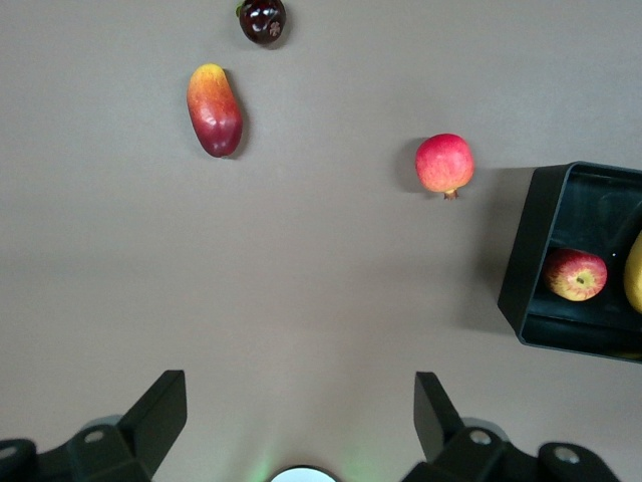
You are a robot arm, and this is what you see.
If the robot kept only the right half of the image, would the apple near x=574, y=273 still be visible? yes
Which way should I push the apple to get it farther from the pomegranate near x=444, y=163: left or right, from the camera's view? right
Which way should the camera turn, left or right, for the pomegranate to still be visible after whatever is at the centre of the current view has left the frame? right
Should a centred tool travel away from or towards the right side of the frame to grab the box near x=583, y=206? towards
